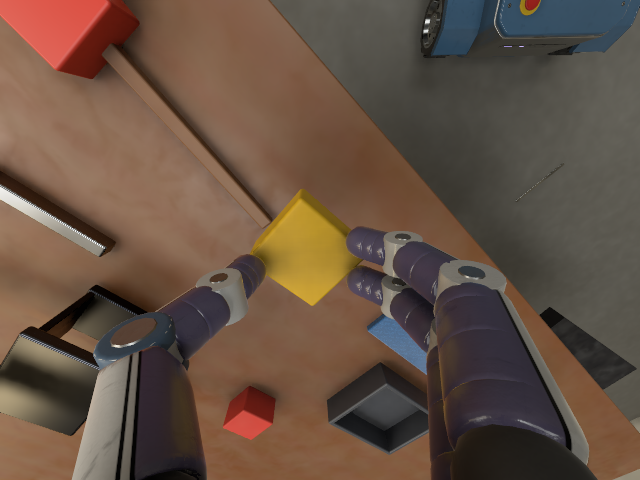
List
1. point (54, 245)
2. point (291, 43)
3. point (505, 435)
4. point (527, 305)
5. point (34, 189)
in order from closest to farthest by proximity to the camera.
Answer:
point (505, 435)
point (291, 43)
point (34, 189)
point (54, 245)
point (527, 305)

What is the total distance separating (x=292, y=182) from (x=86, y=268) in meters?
0.219

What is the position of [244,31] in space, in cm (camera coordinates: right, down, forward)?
(-5.2, -14.4, 16.4)

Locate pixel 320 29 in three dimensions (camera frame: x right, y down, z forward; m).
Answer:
(0.002, -0.683, 0.770)

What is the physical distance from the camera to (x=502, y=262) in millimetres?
1172

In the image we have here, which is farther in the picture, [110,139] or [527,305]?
[527,305]

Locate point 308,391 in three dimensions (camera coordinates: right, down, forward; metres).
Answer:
(-0.016, 0.205, 0.321)

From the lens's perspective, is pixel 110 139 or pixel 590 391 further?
pixel 590 391

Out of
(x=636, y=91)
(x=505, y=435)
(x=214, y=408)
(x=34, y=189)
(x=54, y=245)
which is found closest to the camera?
(x=505, y=435)

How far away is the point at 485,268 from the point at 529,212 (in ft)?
4.404

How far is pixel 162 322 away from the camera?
0.252 feet

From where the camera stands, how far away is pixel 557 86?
0.869 m

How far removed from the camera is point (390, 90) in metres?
0.849

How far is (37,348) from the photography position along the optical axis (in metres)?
0.156

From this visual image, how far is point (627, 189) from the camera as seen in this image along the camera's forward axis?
1.046 meters

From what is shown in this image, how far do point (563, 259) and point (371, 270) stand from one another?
1.591 meters

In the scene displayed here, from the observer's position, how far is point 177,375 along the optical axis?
63 mm

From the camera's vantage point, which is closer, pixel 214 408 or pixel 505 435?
pixel 505 435

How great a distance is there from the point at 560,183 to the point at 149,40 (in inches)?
56.69

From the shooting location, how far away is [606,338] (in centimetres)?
143.1

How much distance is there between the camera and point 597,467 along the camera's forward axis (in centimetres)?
45.2

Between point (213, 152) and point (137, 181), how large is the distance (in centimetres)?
7.2

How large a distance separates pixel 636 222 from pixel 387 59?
1.401 meters
